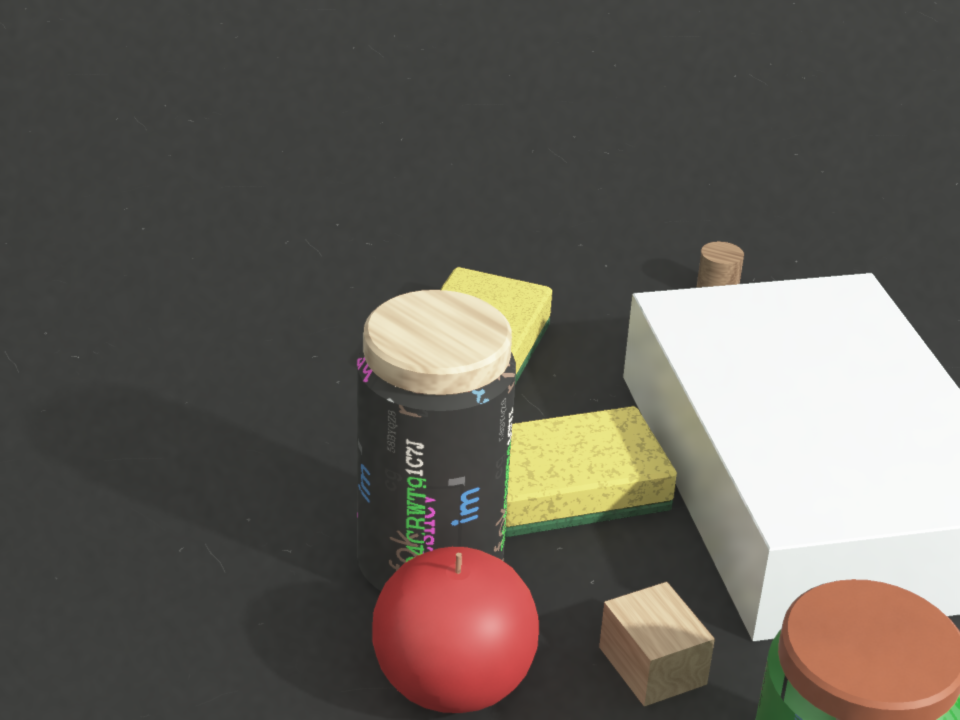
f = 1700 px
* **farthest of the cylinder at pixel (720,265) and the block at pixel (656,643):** the cylinder
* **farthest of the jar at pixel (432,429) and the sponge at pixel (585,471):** the sponge
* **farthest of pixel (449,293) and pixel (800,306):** pixel (800,306)
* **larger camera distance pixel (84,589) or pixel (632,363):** pixel (632,363)
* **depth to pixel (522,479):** 34.6 inches
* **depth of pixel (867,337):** 37.1 inches
